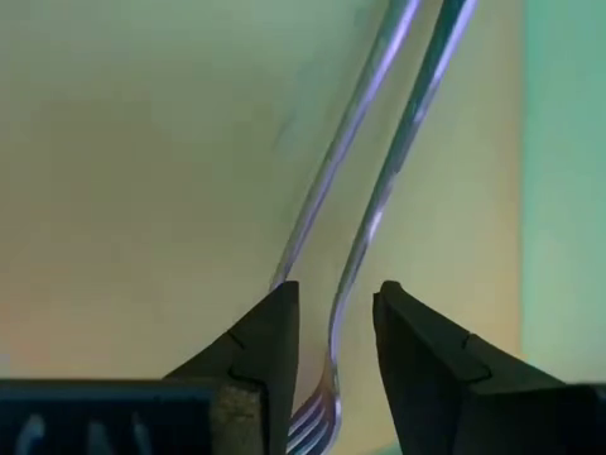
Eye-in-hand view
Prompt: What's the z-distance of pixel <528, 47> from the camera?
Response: ~12.9 cm

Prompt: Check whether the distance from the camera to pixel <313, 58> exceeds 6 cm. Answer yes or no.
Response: yes

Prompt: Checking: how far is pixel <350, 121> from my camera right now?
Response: ~12.5 cm

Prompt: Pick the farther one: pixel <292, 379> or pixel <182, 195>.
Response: pixel <182, 195>

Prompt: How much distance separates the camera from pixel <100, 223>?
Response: ~11.9 cm

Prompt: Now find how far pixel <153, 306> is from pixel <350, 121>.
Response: ~8.7 cm

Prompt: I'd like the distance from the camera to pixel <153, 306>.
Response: ~13.5 cm

